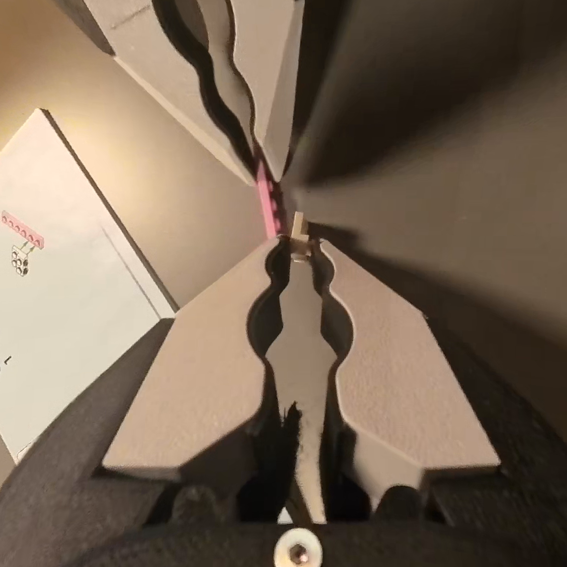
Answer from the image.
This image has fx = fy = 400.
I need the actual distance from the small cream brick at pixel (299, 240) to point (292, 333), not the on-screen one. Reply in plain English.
Close to 1.6 inches.
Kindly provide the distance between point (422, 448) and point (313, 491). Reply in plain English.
Roughly 4.5 inches in a straight line.
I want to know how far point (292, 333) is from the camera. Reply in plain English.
It's 6.5 inches away.
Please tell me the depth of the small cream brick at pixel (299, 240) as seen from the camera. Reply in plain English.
I'd estimate 5.9 inches.
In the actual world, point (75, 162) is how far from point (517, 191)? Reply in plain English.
Around 7.7 inches.
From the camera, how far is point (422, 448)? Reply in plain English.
Roughly 2.6 inches.
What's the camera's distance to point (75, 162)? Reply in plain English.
The camera is 7.8 inches from point (75, 162).
